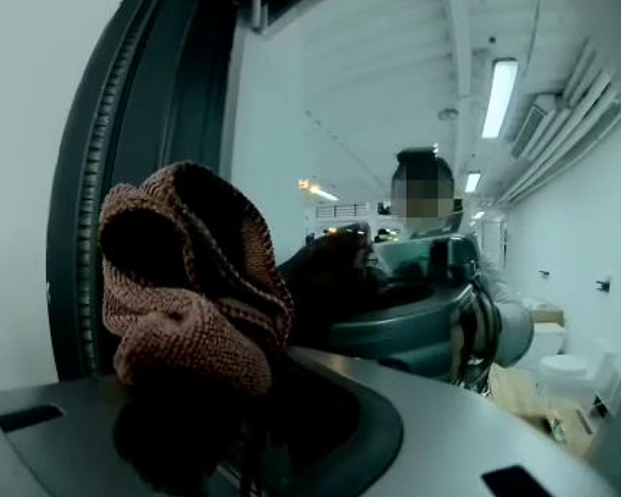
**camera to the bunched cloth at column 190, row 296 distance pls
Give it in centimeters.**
5.8cm.

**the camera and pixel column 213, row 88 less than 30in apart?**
Yes.

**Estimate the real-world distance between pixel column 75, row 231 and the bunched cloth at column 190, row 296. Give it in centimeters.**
22.8cm.

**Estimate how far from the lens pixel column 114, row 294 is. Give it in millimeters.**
56mm.

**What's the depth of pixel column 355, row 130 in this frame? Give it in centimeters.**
270.3cm.

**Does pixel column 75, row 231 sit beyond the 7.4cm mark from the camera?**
Yes.

